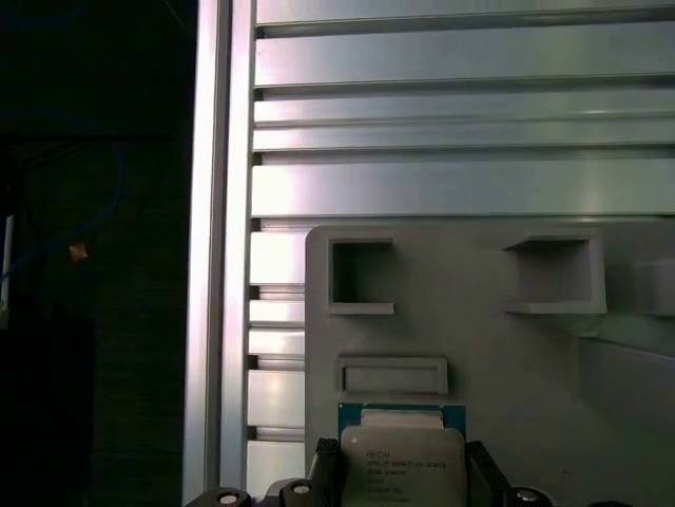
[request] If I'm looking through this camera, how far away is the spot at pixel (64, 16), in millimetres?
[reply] 1234 millimeters
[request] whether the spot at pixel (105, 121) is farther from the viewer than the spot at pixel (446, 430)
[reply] Yes
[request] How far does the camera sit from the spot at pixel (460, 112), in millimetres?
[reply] 235 millimeters
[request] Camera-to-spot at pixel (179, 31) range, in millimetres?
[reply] 1197 millimeters
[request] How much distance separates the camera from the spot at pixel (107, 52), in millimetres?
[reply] 1205 millimeters
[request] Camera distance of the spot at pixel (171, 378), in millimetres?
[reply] 1146 millimeters
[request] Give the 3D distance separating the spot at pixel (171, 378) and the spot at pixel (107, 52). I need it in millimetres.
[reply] 959 millimeters
